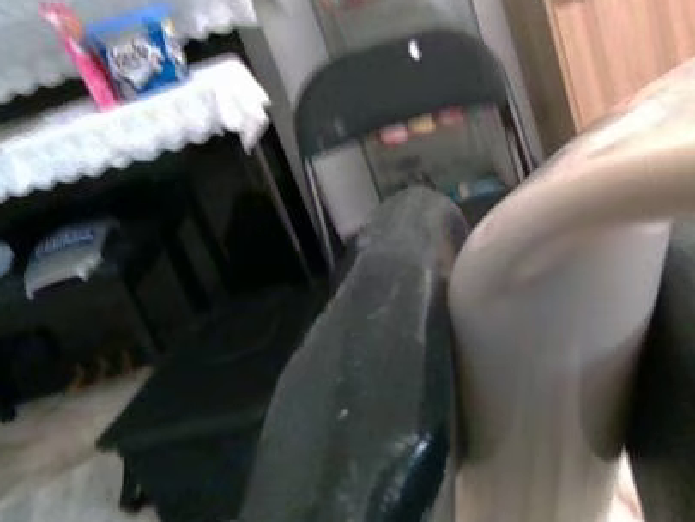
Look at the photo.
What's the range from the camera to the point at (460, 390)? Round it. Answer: 0.07m
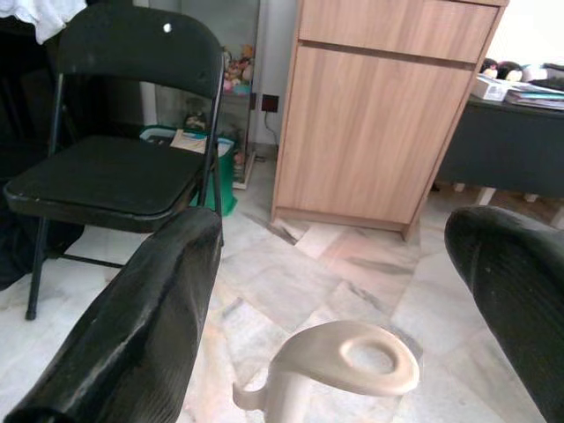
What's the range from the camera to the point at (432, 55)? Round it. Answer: 1.02m
